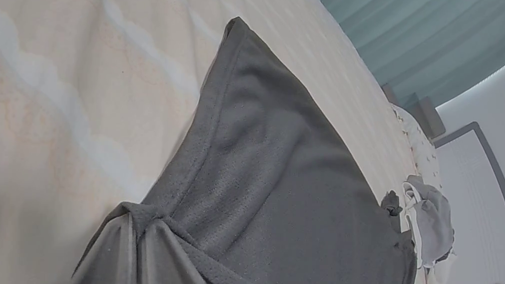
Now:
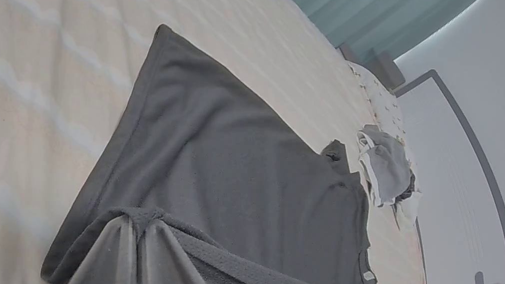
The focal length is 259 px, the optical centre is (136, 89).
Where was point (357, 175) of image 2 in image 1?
[409, 234]
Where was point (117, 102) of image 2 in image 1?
[177, 113]
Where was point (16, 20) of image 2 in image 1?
out of view
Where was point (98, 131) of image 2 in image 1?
[144, 157]
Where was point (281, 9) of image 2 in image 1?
[335, 36]
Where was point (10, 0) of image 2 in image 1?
out of view
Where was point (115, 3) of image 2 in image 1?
out of view
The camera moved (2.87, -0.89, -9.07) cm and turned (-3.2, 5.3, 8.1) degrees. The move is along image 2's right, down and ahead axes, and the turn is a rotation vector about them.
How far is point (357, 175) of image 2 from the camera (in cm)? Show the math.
Same point in image 1: (409, 234)
Lens distortion: too large to triangulate
Depth ≈ 45.2 cm
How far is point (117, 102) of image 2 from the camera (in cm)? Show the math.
Same point in image 1: (177, 113)
Lens distortion: small
With the camera's turn undone = (177, 113) rotated by (3.2, -5.3, -8.1) degrees = (155, 94)
Shift in x = 155 - 117 = 38 px
Pixels from centre = 155 - 136 = 19 px
Depth = (focal length × move right - pixels from centre × move ahead) / shift = (259 × 2.87 - 19 × (-9.07)) / 38 = (743.33 - (-172.33)) / 38 = 915.66 / 38 = 24.1 cm
